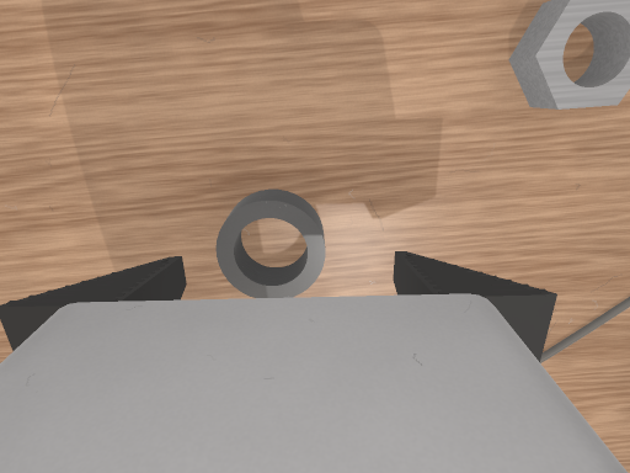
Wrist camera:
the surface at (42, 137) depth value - 166 mm.
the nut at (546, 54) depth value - 138 mm.
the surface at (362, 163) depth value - 172 mm.
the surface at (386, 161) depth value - 172 mm.
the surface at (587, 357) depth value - 211 mm.
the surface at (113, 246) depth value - 185 mm.
